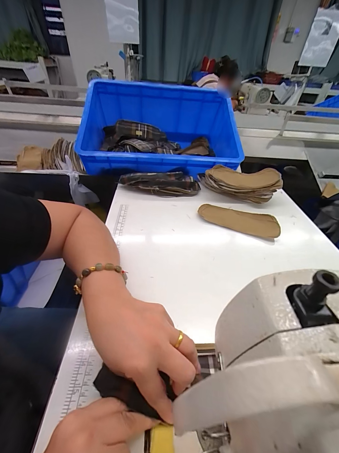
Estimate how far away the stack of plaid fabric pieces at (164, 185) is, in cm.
57.4
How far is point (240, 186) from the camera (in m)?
0.544
